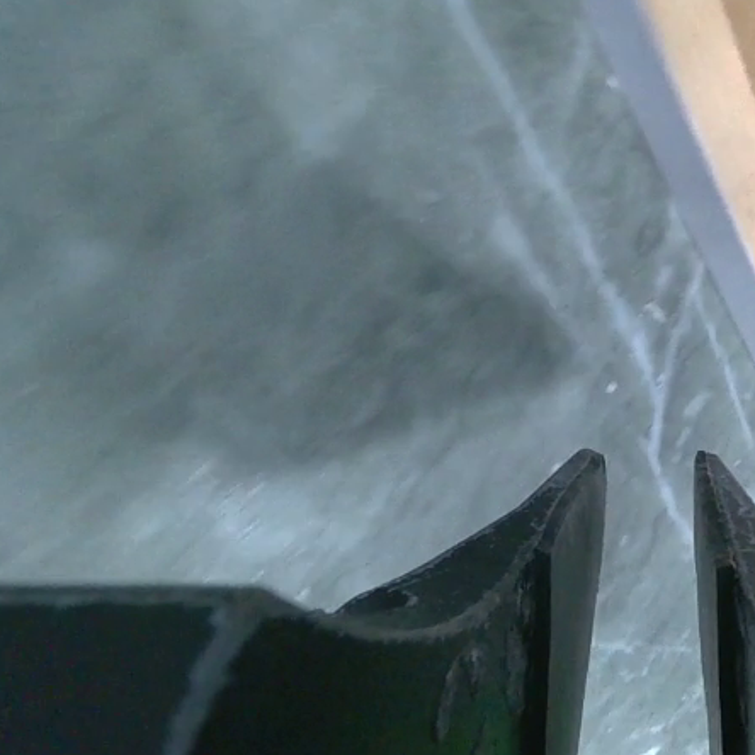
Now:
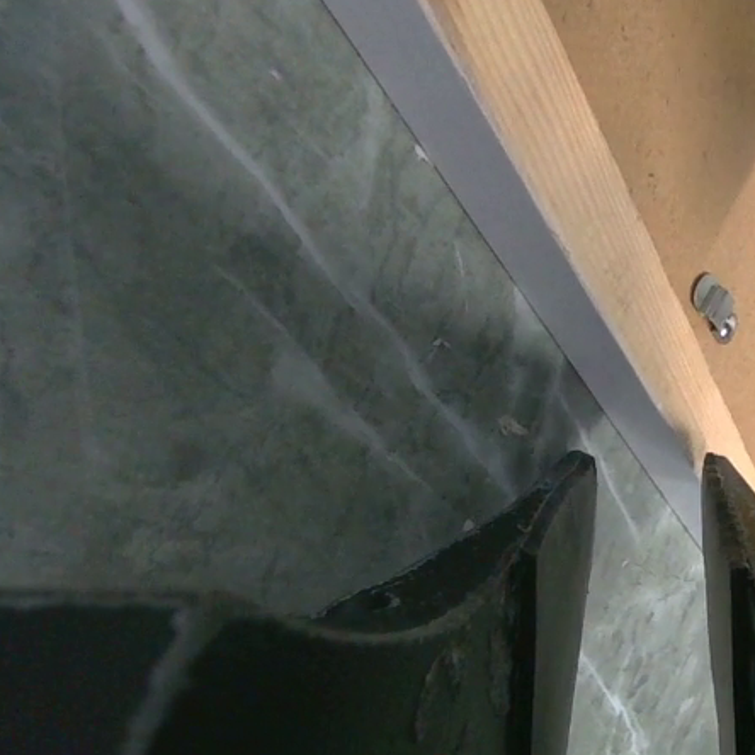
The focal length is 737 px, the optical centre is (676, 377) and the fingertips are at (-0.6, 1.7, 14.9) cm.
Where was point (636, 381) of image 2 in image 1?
out of view
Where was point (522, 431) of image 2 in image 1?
[664, 319]
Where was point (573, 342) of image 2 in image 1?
[711, 250]
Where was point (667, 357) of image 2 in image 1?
out of view
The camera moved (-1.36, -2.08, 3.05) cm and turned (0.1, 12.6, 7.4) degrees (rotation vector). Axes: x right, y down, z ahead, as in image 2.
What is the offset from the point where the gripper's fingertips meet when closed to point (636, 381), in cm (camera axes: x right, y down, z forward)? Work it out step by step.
Match in image 1: out of view, so can't triangulate
Estimated depth ≈ 13.2 cm
Right of the camera = (x - centre x) * depth / focal length = (636 - 676) * 13.2 / 737 = -0.7 cm
Down from the camera = (y - centre y) * depth / focal length = (381 - 377) * 13.2 / 737 = 0.1 cm
Offset = (right, down, depth) - fingertips = (-0.7, 0.1, 13.2) - (-0.6, 1.7, 14.9) = (-0.1, -1.6, -1.7) cm
Between the fingers? no
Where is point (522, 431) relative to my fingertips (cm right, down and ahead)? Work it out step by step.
Match in image 1: (664, 319)
Lens distortion: small
Without the rotation = (664, 319) rotated by (-0.1, -12.6, -7.4) degrees = (491, 331)
Parallax in y = 331 - 431 = -100 px
Pixels from centre = 331 - 377 = -46 px
Depth = (focal length * move down - pixels from centre * move ahead) / parallax = (737 * (-2.08) - (-46) * 3.05) / (-100) = (-1532.96 - (-140.3)) / (-100) = -1392.66 / (-100) = 13.9 cm
Right of the camera = (x - centre x) * depth / focal length = (522 - 676) * 13.9 / 737 = -2.9 cm
Down from the camera = (y - centre y) * depth / focal length = (431 - 377) * 13.9 / 737 = 1.0 cm
Offset = (right, down, depth) - fingertips = (-2.9, 1.0, 13.9) - (-0.6, 1.7, 14.9) = (-2.3, -0.7, -1.0) cm
Between the fingers? maybe
